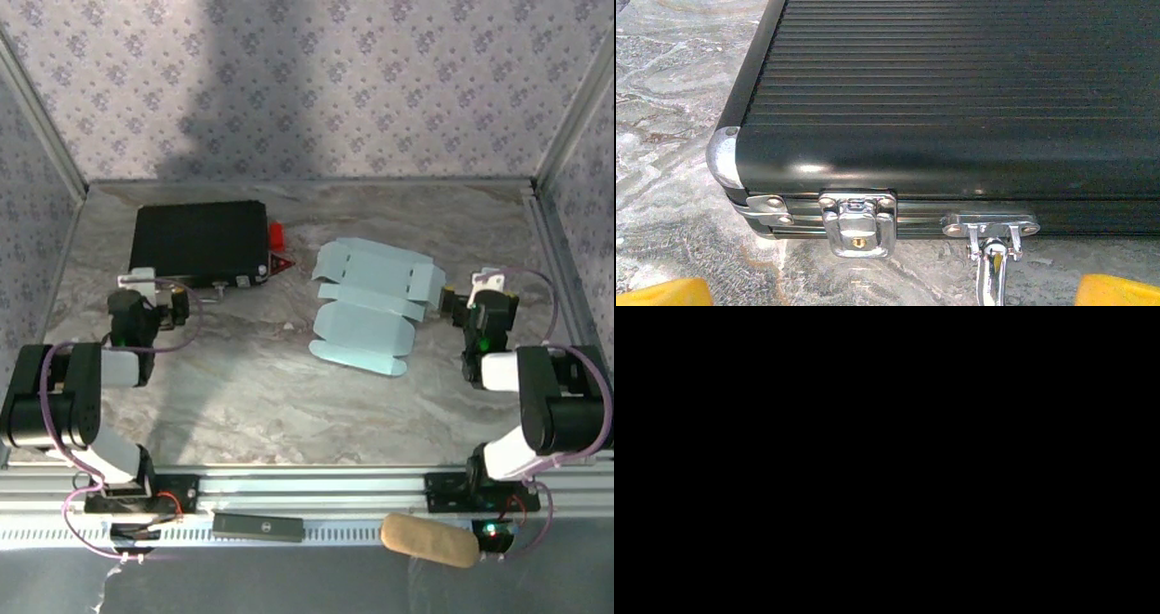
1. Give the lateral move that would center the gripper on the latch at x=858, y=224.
Maybe 1.2 cm left.
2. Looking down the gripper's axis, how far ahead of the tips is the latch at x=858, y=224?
Approx. 4.0 cm.
